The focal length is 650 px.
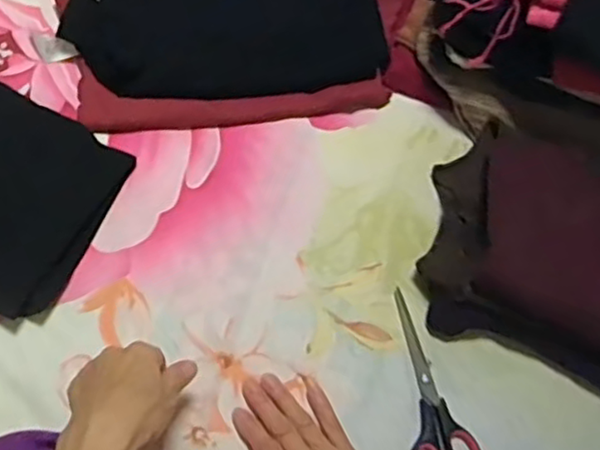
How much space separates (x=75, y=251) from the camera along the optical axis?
22.79 inches

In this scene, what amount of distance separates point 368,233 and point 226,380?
0.622ft

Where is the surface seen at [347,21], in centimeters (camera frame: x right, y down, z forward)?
(4.6, -21.7, 69.7)

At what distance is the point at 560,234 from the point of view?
0.625 m

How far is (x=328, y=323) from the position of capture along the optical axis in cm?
60.1

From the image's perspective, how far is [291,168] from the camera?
65.1cm

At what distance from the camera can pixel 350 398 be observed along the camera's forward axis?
0.585 meters

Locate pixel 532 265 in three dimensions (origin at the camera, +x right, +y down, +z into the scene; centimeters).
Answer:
(18.5, 3.0, 60.9)

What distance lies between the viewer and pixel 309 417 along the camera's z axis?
0.564 metres

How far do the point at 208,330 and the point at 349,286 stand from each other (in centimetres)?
13.3

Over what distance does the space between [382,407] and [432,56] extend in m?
0.334

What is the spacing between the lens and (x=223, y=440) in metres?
0.555

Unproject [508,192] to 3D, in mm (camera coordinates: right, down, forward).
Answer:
(173, -32, 621)

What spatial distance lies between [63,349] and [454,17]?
46.6 cm

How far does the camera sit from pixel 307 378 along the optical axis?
1.909 feet

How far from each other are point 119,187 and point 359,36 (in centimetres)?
29.5

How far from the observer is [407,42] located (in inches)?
27.73
